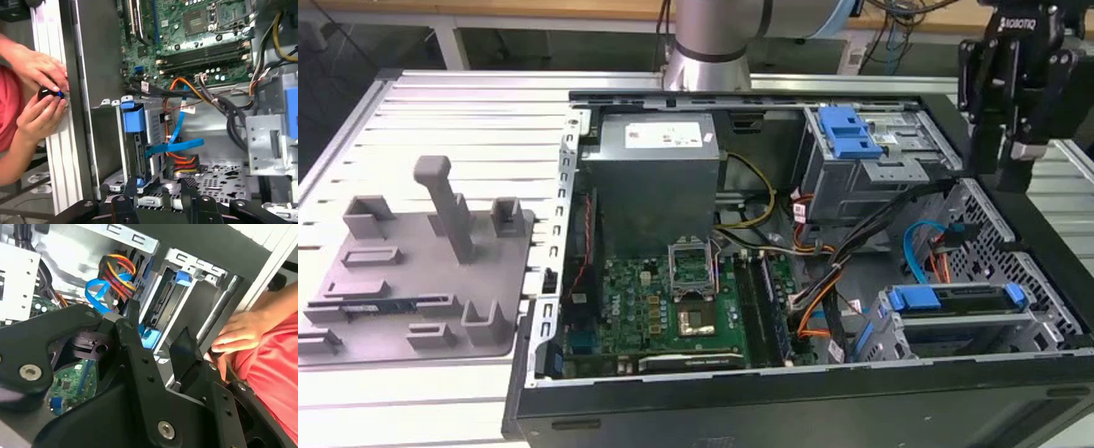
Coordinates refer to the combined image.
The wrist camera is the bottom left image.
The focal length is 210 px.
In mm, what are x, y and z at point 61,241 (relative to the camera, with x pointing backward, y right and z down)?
(-303, -126, -136)

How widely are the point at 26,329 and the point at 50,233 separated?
0.895ft

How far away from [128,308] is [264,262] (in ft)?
0.596

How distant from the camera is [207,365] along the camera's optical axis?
0.401 ft

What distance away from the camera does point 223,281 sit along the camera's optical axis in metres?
0.240

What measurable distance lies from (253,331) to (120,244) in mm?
359

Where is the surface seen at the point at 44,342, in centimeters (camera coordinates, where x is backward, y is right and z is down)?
(-7.6, -3.8, 0.2)

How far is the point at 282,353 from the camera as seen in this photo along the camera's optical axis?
0.679 metres

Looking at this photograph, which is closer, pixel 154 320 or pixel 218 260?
pixel 218 260

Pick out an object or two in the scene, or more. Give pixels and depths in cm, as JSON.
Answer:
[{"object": "red sleeve", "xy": [290, 386], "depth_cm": 66.3}]

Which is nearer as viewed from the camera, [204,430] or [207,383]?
[204,430]

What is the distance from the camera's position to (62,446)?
0.172ft

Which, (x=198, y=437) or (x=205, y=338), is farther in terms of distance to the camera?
(x=205, y=338)

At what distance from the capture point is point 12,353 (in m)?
0.065

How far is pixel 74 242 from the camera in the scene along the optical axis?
0.311 meters

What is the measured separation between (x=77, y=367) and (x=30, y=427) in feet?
1.273

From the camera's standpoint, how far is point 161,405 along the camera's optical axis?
0.071 metres

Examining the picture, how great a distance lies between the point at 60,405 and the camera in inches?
17.85
